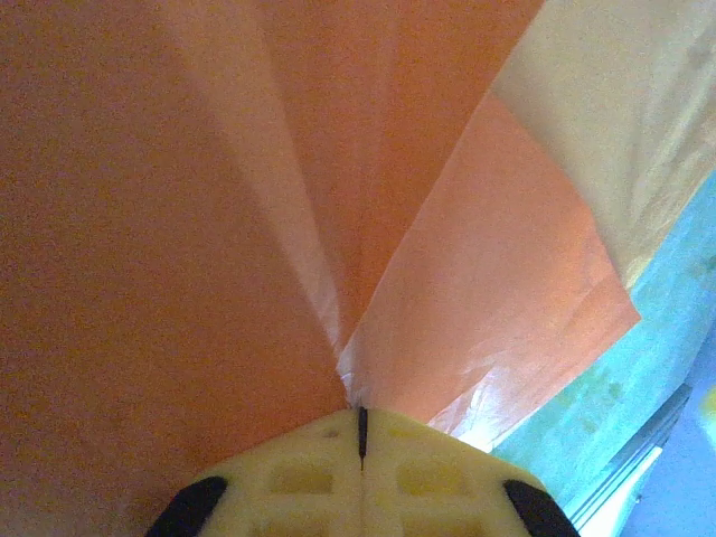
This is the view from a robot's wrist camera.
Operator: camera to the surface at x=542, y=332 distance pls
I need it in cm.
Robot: 14.6 cm
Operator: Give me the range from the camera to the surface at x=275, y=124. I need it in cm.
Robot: 6.1 cm
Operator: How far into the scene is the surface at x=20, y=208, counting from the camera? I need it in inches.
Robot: 1.8 in
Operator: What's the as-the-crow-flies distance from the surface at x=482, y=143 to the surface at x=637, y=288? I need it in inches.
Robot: 5.8 in
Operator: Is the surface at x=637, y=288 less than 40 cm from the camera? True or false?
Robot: true
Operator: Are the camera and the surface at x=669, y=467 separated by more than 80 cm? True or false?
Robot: false
